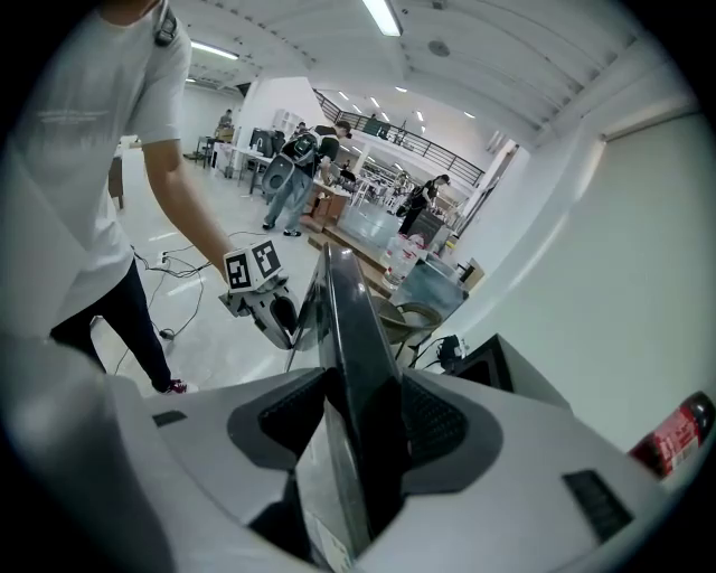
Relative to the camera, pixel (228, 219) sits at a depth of 206.9 centimetres.
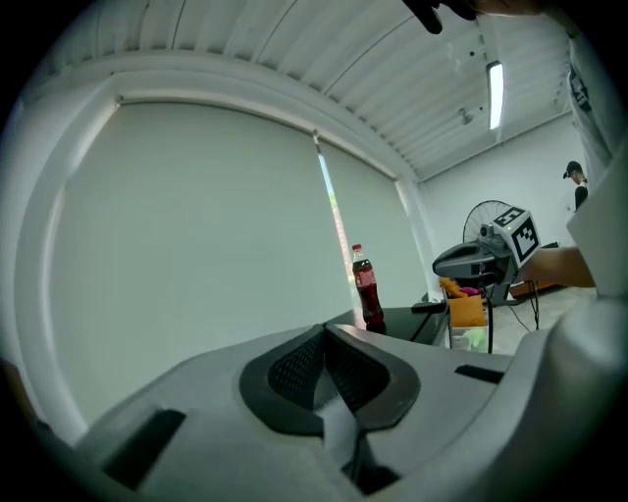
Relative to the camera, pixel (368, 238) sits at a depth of 131.3 centimetres.
